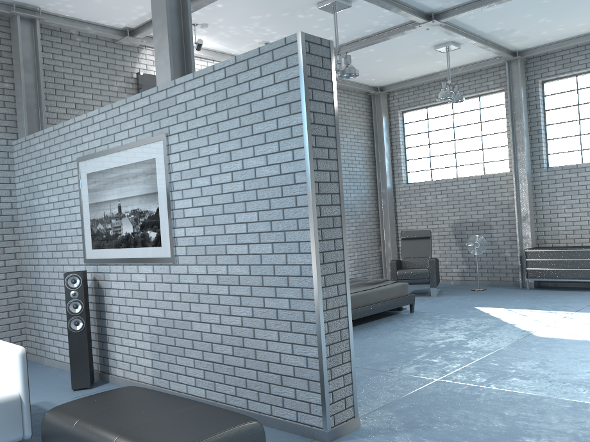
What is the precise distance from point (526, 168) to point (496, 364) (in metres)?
5.45

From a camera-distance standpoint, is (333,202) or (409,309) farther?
(409,309)

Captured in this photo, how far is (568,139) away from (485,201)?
67.9 inches

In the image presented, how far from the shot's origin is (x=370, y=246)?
1142 cm

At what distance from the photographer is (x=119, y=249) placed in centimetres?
499

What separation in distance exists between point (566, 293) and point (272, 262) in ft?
22.0

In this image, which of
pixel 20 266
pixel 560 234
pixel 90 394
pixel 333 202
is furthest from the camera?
pixel 560 234

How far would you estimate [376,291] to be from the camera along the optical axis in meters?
7.35

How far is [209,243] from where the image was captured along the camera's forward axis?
4145mm

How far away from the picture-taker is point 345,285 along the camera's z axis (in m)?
3.63

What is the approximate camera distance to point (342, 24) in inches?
304

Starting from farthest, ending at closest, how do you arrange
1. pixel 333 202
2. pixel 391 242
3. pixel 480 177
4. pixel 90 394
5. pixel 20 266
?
pixel 391 242 > pixel 480 177 > pixel 20 266 > pixel 90 394 > pixel 333 202

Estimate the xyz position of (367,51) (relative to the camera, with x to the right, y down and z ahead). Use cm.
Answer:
(115, -269, 903)

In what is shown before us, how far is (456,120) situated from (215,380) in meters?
8.22

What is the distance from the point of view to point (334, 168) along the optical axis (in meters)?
3.62

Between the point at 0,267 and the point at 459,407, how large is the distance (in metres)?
5.12

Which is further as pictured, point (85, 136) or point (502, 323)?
point (502, 323)

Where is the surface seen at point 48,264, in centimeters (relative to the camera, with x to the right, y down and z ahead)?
(-260, 46, 604)

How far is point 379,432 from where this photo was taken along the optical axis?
3.55 meters

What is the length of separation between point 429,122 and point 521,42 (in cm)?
253

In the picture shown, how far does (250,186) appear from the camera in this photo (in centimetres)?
382

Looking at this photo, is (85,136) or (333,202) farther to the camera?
(85,136)

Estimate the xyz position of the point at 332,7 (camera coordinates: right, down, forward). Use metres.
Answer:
(0.46, -2.59, 6.93)
